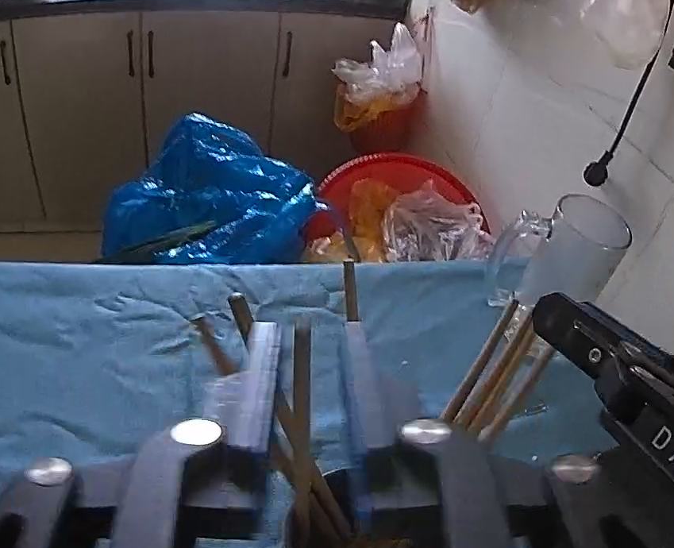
The camera is separated from the spot at pixel (438, 339) by 47.9 cm.
The camera is separated from the spot at pixel (621, 113) by 57.2 cm.
The camera is separated from the spot at pixel (435, 387) by 43.5 cm.
The camera is separated from the spot at pixel (7, 137) by 117.5 cm.
